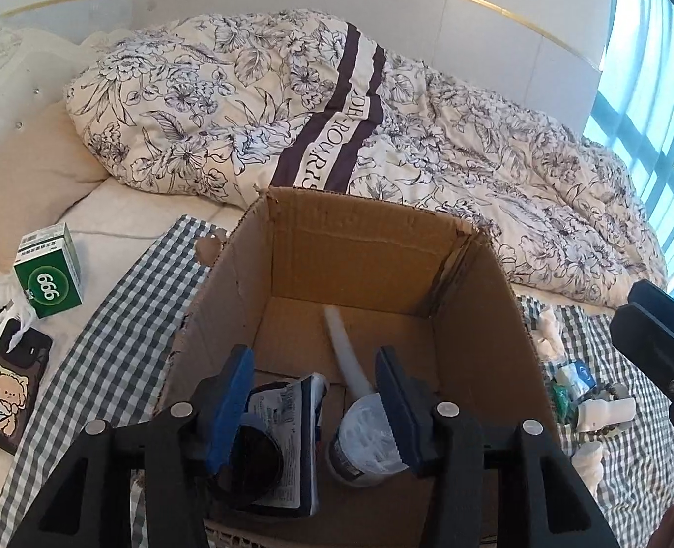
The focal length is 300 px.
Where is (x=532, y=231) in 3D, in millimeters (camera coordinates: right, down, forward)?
(335, -72, 436)

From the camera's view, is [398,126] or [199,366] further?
[398,126]

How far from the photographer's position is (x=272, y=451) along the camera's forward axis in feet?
0.556

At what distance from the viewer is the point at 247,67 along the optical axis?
52.2 cm

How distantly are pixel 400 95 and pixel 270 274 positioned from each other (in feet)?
1.989

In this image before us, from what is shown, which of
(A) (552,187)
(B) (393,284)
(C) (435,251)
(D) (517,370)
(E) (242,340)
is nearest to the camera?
(D) (517,370)

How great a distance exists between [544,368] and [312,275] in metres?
0.343

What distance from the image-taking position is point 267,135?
0.473m

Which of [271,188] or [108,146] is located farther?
[108,146]

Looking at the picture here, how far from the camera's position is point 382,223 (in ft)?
0.900

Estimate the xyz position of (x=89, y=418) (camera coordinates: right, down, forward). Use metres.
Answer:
(-0.234, 0.141, 0.192)

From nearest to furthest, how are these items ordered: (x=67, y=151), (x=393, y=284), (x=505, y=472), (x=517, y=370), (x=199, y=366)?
(x=505, y=472) < (x=199, y=366) < (x=517, y=370) < (x=393, y=284) < (x=67, y=151)

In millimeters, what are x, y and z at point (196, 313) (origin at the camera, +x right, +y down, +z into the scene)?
(-77, 22, 154)

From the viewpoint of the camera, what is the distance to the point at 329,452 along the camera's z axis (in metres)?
0.202

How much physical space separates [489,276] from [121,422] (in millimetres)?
361

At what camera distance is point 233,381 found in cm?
8.9

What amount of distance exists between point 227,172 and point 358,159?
0.217 meters

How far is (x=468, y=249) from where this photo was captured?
0.276 metres

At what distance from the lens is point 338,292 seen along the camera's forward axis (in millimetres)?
336

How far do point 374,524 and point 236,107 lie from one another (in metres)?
0.683

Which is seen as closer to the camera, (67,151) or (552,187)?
(67,151)

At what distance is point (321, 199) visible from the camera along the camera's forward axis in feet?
0.866

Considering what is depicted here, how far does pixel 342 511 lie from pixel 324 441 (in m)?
0.068
